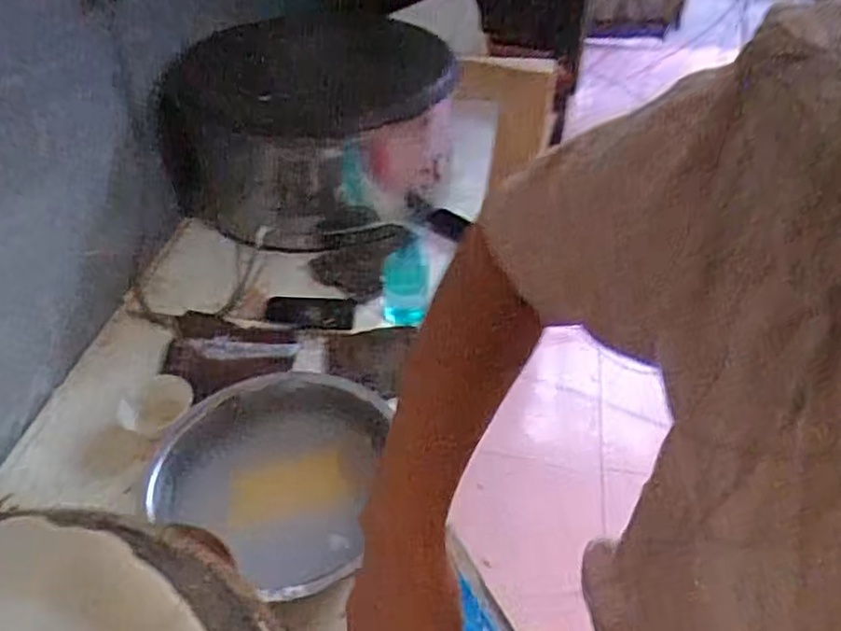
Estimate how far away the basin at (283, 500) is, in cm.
90.6
